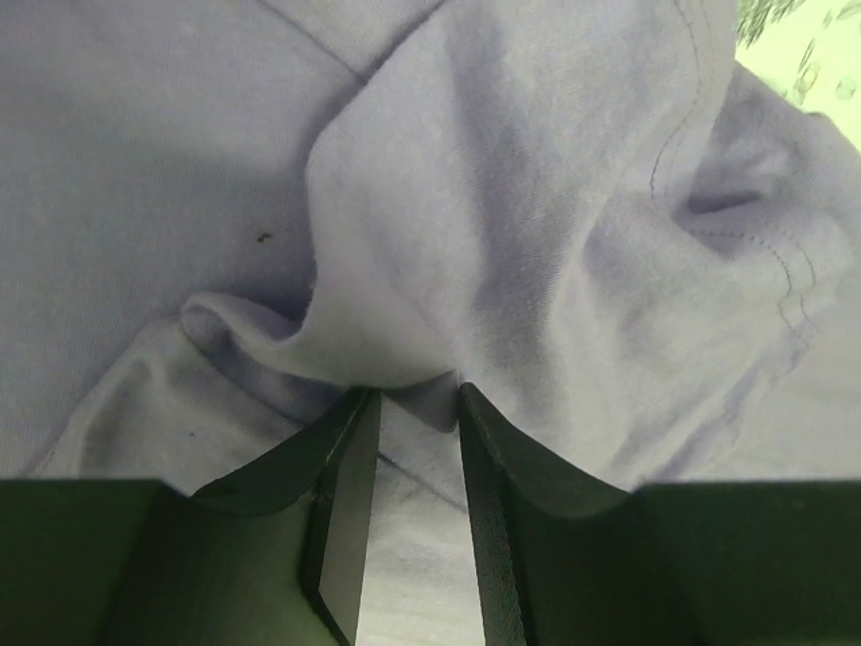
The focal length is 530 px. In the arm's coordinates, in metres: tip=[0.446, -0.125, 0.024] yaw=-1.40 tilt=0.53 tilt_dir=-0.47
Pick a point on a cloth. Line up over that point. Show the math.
Cloth: at (276, 205)
Going straight down, the gripper lands at: (415, 391)
Error right in the image ≈ -0.031 m
Error up in the image ≈ 0.054 m
Image right, in the arm's axes = (cos(yaw), sin(yaw)) = (cos(-1.40), sin(-1.40)) = (0.170, -0.985)
Image up, in the arm's axes = (-sin(yaw), cos(yaw)) = (0.985, 0.170)
Move = error right × image right + error up × image up = -0.031 × (0.170, -0.985) + 0.054 × (0.985, 0.170) = (0.048, 0.040) m
Goal = tip + move = (0.446, -0.125) + (0.048, 0.040) = (0.494, -0.085) m
Distance to move = √(0.048² + 0.040²) = 0.062 m
Lined up to begin with (within 0.02 m)? 0.062 ≥ 0.02, so no
